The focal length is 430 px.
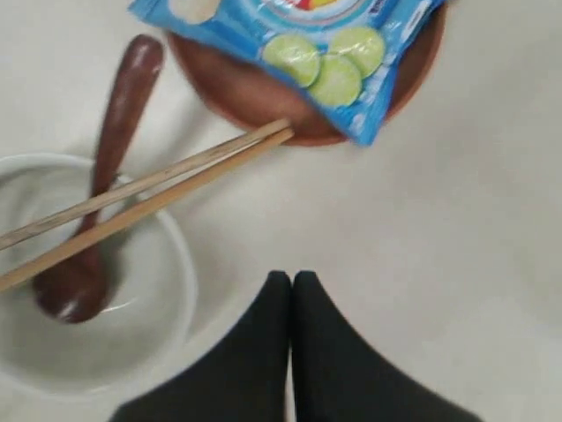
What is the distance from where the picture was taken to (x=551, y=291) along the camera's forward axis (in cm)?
27.7

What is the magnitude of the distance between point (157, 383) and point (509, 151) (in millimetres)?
259

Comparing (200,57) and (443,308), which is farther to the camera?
(443,308)

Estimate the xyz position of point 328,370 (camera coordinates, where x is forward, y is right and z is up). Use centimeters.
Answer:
(7.2, 0.8, -2.6)

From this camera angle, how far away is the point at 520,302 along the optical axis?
278 millimetres

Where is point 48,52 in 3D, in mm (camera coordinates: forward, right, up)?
(237, -127, 87)

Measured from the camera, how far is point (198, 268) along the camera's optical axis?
268mm

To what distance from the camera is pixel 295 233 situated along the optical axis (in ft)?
0.87

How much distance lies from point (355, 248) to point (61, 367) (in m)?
0.18

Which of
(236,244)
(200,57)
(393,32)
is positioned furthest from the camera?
(236,244)

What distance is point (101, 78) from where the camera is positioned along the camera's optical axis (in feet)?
0.79

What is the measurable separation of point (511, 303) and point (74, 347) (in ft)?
0.86

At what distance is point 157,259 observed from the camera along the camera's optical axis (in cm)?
25.8

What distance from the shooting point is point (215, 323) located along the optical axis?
27.5 cm

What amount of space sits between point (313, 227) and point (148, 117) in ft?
0.38

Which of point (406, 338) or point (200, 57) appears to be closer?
point (200, 57)

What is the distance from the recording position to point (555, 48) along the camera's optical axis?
0.25 meters

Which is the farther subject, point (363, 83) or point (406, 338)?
point (406, 338)

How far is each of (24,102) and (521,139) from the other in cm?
28.7

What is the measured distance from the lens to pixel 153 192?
21.9 centimetres

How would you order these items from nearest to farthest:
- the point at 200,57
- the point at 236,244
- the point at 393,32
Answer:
the point at 393,32
the point at 200,57
the point at 236,244

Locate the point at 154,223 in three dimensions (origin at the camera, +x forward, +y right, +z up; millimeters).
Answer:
(255, -74, -7)

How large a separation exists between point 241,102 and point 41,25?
115 mm
